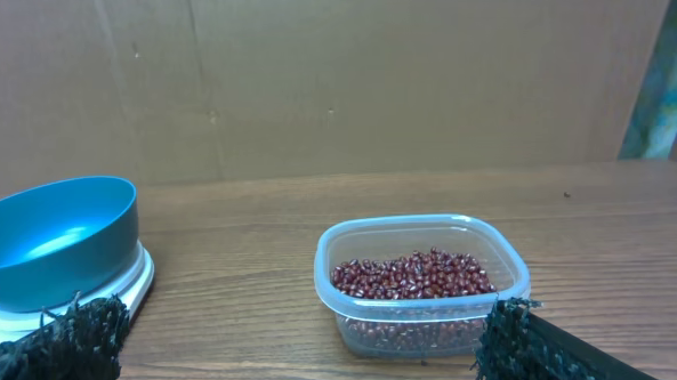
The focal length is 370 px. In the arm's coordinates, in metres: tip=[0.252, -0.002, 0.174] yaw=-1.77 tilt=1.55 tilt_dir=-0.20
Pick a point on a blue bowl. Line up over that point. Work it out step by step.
Blue bowl: at (26, 240)
Where the gripper would land: below the image
Error right in the image ≈ -0.318 m
Error up in the image ≈ 0.259 m
Image right, in the arm's axes = (cos(yaw), sin(yaw)) = (cos(-1.77), sin(-1.77)) = (-0.198, -0.980)
Image up, in the arm's axes = (-sin(yaw), cos(yaw)) = (0.980, -0.198)
Move = error right × image right + error up × image up = -0.318 × (-0.198, -0.980) + 0.259 × (0.980, -0.198) = (0.317, 0.260) m
Target = tip + move = (0.252, -0.002) + (0.317, 0.260) = (0.569, 0.258) m
Length of the move = √(0.317² + 0.260²) = 0.410 m
Lined up already (within 0.02 m)? 0.410 ≥ 0.02, so no
